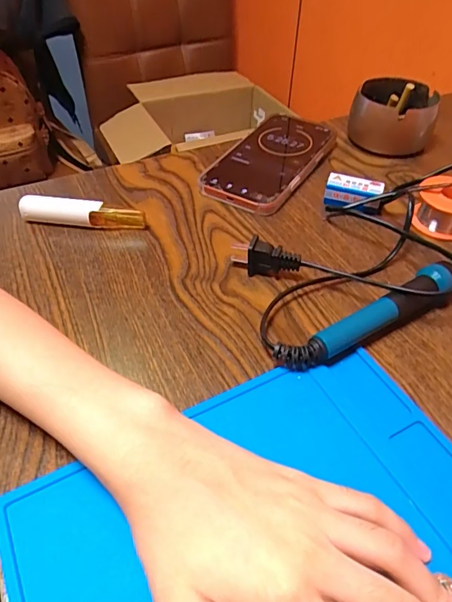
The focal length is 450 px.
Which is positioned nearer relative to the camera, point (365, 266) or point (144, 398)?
point (144, 398)

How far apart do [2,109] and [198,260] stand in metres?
0.736

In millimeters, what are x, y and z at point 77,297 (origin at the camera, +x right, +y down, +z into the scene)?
(-109, -2, 331)

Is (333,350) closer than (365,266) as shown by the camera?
Yes

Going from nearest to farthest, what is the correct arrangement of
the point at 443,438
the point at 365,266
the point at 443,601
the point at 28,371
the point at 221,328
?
the point at 443,601 < the point at 28,371 < the point at 443,438 < the point at 221,328 < the point at 365,266

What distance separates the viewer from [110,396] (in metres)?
0.222

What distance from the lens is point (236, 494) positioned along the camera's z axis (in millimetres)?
200

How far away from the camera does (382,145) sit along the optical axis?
0.479 metres

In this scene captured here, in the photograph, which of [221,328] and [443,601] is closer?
[443,601]

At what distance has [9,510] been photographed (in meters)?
0.227

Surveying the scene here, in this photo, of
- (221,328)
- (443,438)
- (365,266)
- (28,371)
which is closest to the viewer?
(28,371)

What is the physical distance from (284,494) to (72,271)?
0.232m

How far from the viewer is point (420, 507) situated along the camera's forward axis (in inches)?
9.15

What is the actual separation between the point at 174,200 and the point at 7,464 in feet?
0.855

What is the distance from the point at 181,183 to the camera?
17.50 inches

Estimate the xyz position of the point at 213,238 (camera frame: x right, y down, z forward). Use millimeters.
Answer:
(-11, -52, 380)

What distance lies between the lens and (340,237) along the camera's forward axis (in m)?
0.385

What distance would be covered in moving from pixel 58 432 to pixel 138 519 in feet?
0.188

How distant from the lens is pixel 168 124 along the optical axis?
3.557 ft

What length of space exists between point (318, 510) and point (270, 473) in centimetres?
2.7

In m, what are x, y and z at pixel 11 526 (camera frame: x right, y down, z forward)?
(-0.105, 0.111, 0.223)

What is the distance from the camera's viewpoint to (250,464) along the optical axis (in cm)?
21.5

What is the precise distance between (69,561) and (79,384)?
8.2 centimetres
